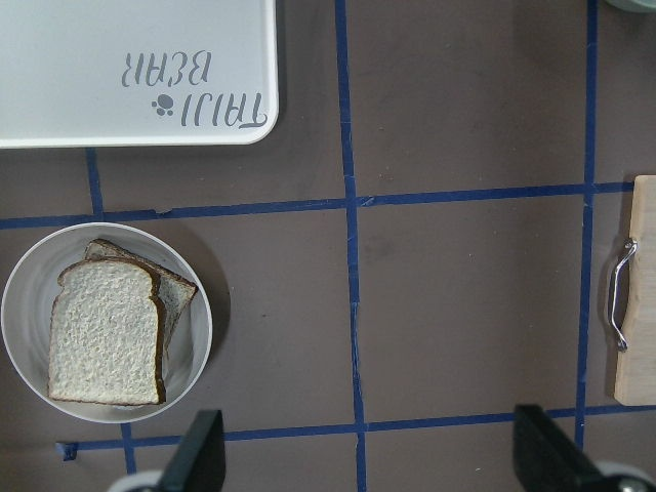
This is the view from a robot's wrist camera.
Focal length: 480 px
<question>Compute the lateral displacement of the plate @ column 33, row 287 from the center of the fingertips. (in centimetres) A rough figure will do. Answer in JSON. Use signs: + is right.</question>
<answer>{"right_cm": -30}</answer>
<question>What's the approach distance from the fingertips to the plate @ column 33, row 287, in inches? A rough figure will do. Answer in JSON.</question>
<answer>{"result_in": 12}</answer>
